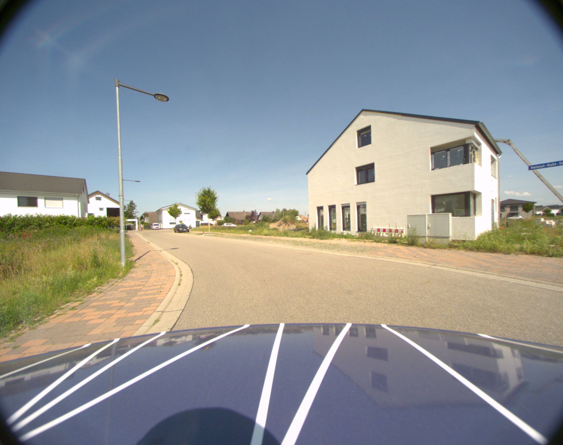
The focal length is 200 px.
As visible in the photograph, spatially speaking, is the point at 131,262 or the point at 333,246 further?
the point at 333,246

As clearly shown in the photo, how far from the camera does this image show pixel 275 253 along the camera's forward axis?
9580 millimetres

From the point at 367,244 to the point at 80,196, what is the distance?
37.1 m

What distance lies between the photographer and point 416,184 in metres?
12.2

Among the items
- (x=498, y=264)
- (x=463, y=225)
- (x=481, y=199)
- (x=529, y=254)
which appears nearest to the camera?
(x=498, y=264)

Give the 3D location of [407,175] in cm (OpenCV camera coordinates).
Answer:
(794, -311, 1257)

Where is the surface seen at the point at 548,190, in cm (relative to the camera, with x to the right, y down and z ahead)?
(1539, -198, 1146)

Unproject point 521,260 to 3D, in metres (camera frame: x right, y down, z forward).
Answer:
(7.52, 1.12, 6.23)

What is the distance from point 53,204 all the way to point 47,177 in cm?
741

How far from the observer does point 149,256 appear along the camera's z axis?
1037cm

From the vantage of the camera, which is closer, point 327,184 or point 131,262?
point 131,262

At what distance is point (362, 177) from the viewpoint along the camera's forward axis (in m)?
19.0

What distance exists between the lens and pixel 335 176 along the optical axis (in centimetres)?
1701

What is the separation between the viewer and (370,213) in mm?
14637

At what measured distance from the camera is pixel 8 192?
23.5 metres

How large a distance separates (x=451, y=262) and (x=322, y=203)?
1235cm

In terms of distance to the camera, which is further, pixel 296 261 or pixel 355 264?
pixel 296 261

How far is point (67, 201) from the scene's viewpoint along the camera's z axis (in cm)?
2692

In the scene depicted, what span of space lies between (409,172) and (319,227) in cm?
862

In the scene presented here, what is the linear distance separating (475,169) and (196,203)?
23.5 meters

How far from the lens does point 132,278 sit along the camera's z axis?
612cm

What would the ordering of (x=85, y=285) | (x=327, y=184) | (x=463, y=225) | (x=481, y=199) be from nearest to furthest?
(x=85, y=285) < (x=463, y=225) < (x=481, y=199) < (x=327, y=184)

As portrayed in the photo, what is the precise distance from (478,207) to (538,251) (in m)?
6.35
